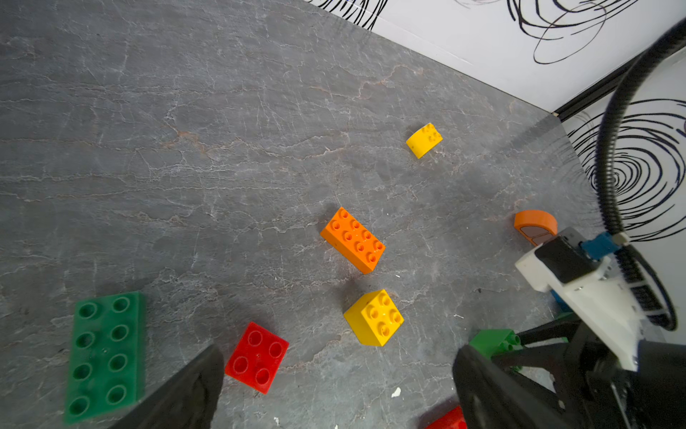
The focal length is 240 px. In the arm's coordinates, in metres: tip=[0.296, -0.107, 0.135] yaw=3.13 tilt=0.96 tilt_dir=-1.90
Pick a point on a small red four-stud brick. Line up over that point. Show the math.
Small red four-stud brick: at (258, 356)
Where the gripper would land: (289, 344)
Gap right in the image ≈ -0.021 m
Gap up in the image ≈ -0.007 m
Image right, in the arm's axes = (cos(yaw), sin(yaw)) = (cos(3.13), sin(3.13)) = (-1.000, 0.012)
Image up, in the arm's axes = (-sin(yaw), cos(yaw)) = (-0.012, -1.000)
Move = gap right × image right + gap up × image up = -0.021 × (-1.000, 0.012) + (-0.007) × (-0.012, -1.000) = (0.021, 0.007) m
Goal = tip + move = (0.296, -0.107) + (0.021, 0.007) = (0.317, -0.100) m
Distance to move = √(0.021² + 0.007²) = 0.022 m
Lined up already (within 0.02 m)? 0.022 ≥ 0.02, so no
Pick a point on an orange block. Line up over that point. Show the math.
Orange block: at (352, 240)
Where the gripper would land: (289, 344)
Gap right in the image ≈ 0.061 m
Gap up in the image ≈ 0.087 m
Image right, in the arm's axes = (cos(yaw), sin(yaw)) = (cos(3.13), sin(3.13)) = (-1.000, 0.012)
Image up, in the arm's axes = (-sin(yaw), cos(yaw)) = (-0.012, -1.000)
Move = gap right × image right + gap up × image up = 0.061 × (-1.000, 0.012) + 0.087 × (-0.012, -1.000) = (-0.062, -0.086) m
Goal = tip + move = (0.296, -0.107) + (-0.062, -0.086) = (0.234, -0.193) m
Distance to move = √((-0.062)² + (-0.086)²) = 0.106 m
Lined up already (within 0.02 m)? 0.106 ≥ 0.02, so no
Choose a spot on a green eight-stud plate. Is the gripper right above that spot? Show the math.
Green eight-stud plate: at (106, 353)
Where the gripper would land: (289, 344)
Gap right in the image ≈ -0.107 m
Gap up in the image ≈ -0.004 m
Image right, in the arm's axes = (cos(yaw), sin(yaw)) = (cos(3.13), sin(3.13)) = (-1.000, 0.012)
Image up, in the arm's axes = (-sin(yaw), cos(yaw)) = (-0.012, -1.000)
Move = gap right × image right + gap up × image up = -0.107 × (-1.000, 0.012) + (-0.004) × (-0.012, -1.000) = (0.107, 0.003) m
Goal = tip + move = (0.296, -0.107) + (0.107, 0.003) = (0.403, -0.104) m
Distance to move = √(0.107² + 0.003²) = 0.107 m
Lined up (within 0.02 m)? 0.107 ≥ 0.02, so no
